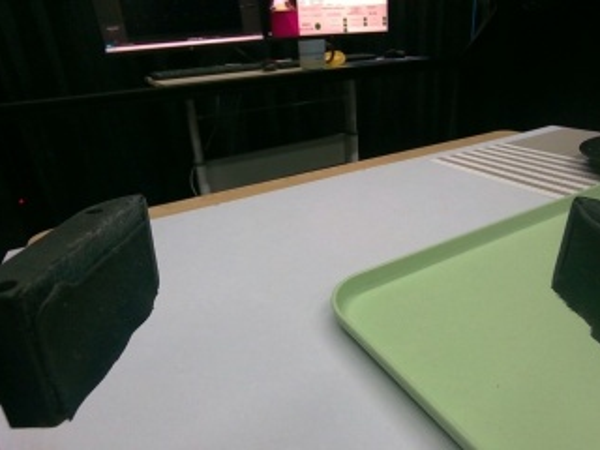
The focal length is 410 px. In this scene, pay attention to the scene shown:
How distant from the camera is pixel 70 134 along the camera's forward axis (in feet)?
5.718

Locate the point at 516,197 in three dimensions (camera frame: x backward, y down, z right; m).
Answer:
(-0.416, -0.029, 0.230)

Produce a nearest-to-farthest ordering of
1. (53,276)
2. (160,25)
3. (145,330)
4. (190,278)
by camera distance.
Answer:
(53,276), (145,330), (190,278), (160,25)

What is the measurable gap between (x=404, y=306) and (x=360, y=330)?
37 millimetres

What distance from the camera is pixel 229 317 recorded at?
274 millimetres

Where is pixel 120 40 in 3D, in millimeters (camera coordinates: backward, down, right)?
(-1406, -623, -601)

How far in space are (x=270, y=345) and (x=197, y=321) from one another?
58mm

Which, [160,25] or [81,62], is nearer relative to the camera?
[160,25]

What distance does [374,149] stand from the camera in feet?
6.864

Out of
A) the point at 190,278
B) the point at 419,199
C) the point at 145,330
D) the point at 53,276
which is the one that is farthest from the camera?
the point at 419,199

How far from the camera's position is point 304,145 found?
178.4 cm

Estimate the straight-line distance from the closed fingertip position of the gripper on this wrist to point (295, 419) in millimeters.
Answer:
125

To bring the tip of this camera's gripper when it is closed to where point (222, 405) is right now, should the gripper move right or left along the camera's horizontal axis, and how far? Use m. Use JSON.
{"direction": "left", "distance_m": 0.056}

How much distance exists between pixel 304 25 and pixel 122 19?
62.1cm

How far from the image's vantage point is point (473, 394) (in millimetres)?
193

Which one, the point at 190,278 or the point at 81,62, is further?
the point at 81,62

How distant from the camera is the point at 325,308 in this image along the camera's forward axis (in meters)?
0.273

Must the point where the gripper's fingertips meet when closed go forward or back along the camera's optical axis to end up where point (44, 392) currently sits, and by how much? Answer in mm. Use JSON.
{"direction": "back", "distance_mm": 45}

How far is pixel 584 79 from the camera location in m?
0.967

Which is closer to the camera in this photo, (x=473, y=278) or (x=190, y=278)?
(x=473, y=278)

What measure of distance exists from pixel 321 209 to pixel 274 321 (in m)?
0.192

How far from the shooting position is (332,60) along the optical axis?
4.879ft

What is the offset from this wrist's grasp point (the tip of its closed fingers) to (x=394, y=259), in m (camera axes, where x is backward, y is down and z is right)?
(-0.185, 0.023, 0.053)

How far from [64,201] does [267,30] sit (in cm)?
111.8

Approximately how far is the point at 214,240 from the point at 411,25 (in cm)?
200.1

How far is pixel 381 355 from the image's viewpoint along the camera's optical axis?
209 mm

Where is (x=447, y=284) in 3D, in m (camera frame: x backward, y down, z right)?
(-0.280, 0.042, 0.104)
